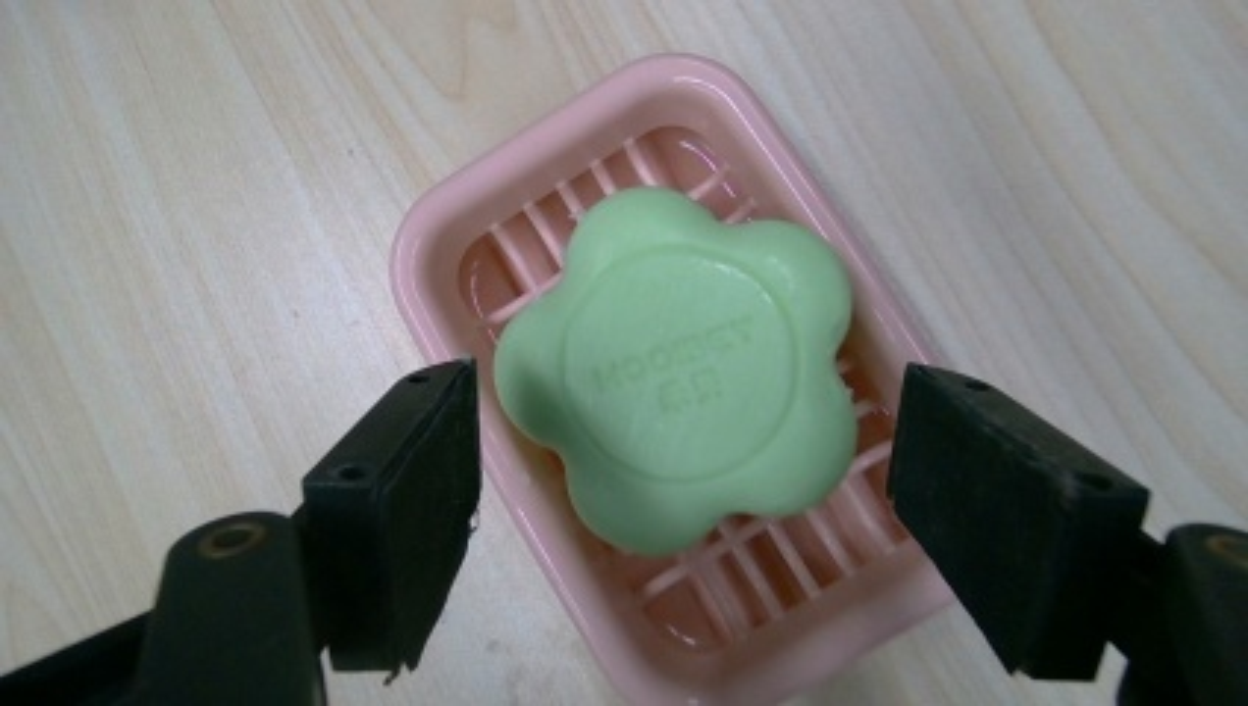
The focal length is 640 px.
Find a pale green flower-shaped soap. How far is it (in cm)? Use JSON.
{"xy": [663, 372], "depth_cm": 10.6}
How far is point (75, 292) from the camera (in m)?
0.175
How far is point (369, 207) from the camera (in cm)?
16.9
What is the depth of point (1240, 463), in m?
0.143
